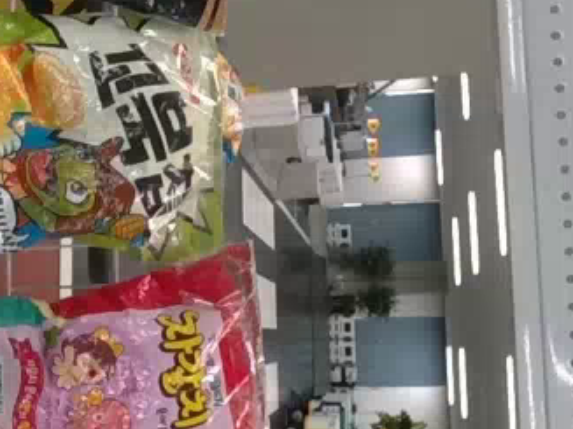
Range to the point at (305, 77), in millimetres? 2405 millimetres or so.
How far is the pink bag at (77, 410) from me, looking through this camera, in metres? It's about 0.344 metres away.
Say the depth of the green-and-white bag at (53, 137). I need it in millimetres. 380 millimetres, roughly.
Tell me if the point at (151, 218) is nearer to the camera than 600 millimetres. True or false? True.
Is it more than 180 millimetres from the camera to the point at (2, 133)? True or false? True.
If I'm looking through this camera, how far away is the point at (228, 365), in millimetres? 389 millimetres, roughly.
